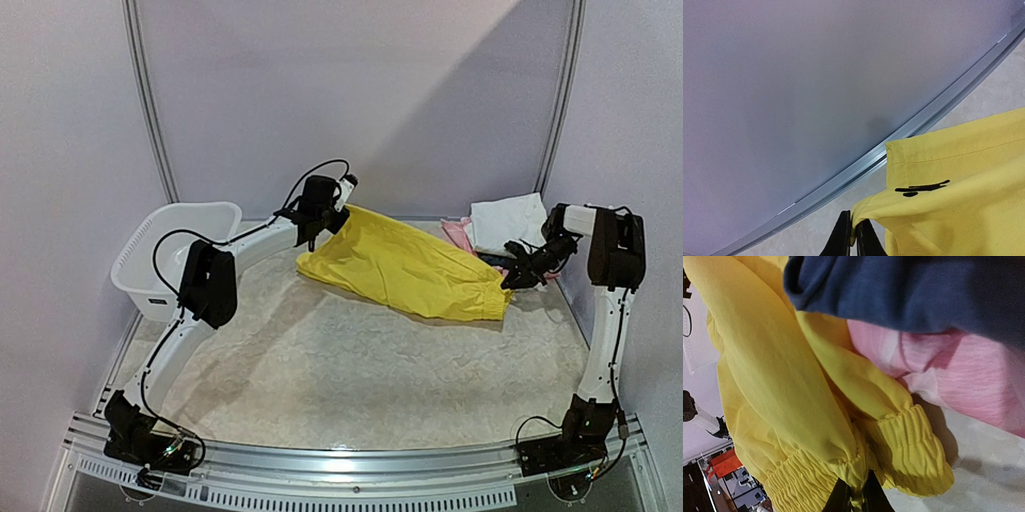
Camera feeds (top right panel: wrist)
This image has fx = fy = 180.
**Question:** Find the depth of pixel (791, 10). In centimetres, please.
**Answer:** 12.7

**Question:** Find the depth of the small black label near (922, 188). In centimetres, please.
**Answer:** 17.7

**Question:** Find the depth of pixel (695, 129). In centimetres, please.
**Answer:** 14.4

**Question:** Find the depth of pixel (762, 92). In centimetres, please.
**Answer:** 15.8

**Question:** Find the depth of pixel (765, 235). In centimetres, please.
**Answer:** 24.6

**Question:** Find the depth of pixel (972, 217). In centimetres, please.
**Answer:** 12.2

